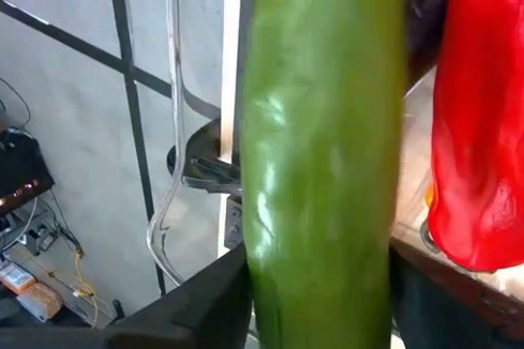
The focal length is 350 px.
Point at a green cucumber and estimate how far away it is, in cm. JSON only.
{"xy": [318, 193], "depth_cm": 8.0}
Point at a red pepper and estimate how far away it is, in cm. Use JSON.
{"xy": [511, 129], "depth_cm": 10.3}
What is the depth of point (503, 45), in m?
0.097
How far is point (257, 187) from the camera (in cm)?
8.5
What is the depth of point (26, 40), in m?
1.706
